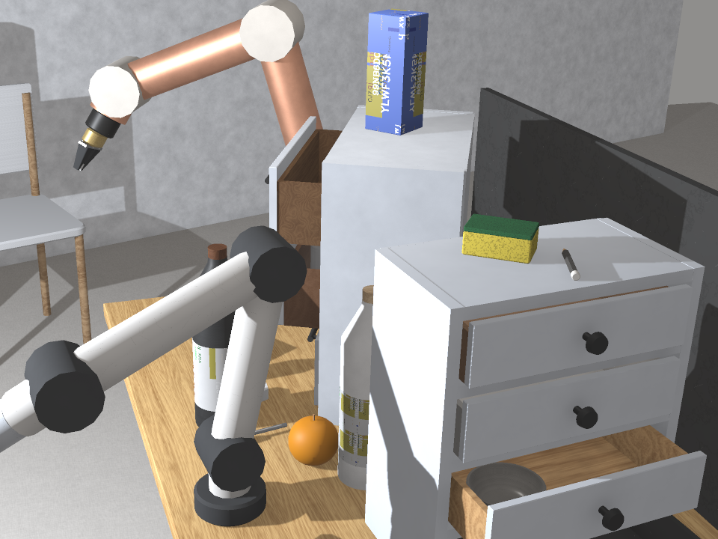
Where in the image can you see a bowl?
(503,482)

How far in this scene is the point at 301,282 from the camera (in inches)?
52.09

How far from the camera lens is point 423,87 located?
67.08 inches

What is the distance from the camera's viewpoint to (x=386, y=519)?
1.359 m

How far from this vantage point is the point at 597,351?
1.172 metres

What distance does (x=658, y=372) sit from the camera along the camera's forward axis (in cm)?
126.9

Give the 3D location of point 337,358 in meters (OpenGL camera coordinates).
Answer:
(-0.035, -0.145, -1.629)

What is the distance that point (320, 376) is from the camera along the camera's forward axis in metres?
1.646

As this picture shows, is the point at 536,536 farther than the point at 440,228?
No

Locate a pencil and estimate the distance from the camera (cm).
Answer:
[571, 265], 121.8 cm

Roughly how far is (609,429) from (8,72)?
10.511 ft

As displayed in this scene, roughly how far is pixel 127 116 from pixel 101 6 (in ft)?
6.727

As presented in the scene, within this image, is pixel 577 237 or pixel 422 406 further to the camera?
pixel 577 237

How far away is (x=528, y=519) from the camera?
3.815 feet

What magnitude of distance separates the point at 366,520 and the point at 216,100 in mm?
3264

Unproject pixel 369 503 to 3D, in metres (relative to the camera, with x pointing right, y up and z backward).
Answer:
(0.015, -0.329, -1.406)

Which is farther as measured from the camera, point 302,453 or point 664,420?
point 302,453

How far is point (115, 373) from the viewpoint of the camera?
1.186 m

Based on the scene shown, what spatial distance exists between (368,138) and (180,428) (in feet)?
1.873
